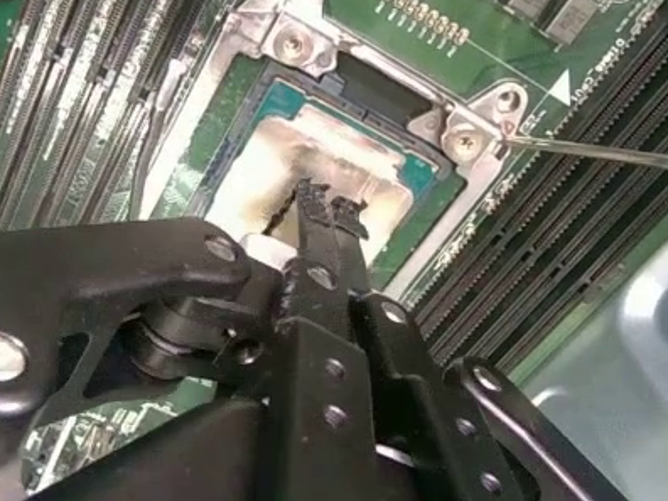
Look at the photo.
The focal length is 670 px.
Prompt: How far off is the spot at (184, 366) from the spot at (262, 402) in centimetres? Format: JSON
Response: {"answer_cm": 2.4}

Prompt: I need the depth offset of the spot at (587, 174) relative to the spot at (184, 366), please. [centimetres] Format: JSON
Response: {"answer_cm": 6.6}

Prompt: What's the depth to the spot at (262, 402) in centimetres? Format: JSON
Response: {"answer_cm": 8.7}

Prompt: Which object, the spot at (270, 223) or the spot at (130, 397), has more distance to the camera? Format: JSON
Response: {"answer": "spot at (270, 223)"}

Prompt: Please tell me whether the spot at (76, 409) or the spot at (341, 98) is farther from the camera. Format: JSON
Response: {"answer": "spot at (341, 98)"}

Prompt: Distance from the spot at (341, 98) to the spot at (130, 397) in centimetres? Format: JSON
Response: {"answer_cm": 8.6}

